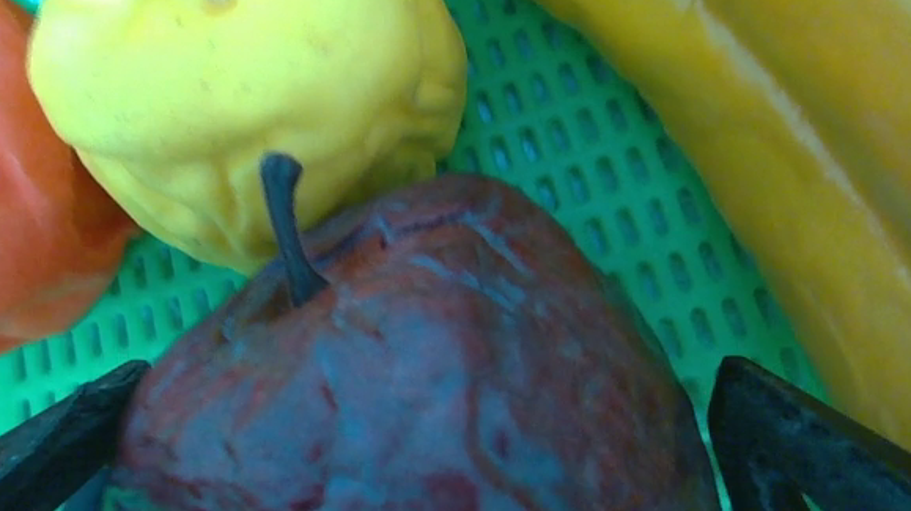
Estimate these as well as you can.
Input: Scanning the photo from the right edge inward, does the dark red apple @ (417, 389) show up earlier than the yellow fruit @ (244, 43)?
Output: Yes
Input: If someone named the wrong side of the yellow fruit @ (244, 43) for the dark red apple @ (417, 389) from the camera's view, which side would a correction say: left or right?
Output: Right
